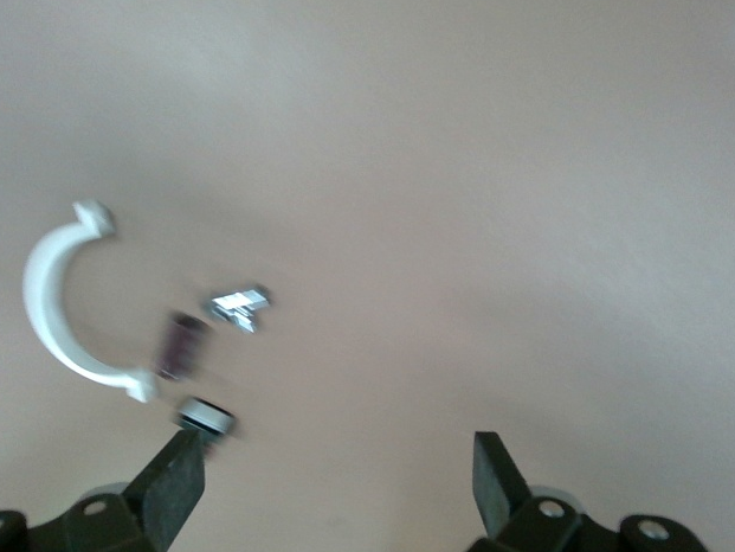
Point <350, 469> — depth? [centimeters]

47.9 centimeters.

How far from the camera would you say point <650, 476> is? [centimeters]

45.4 centimeters.

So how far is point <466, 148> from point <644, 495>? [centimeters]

39.1 centimeters.

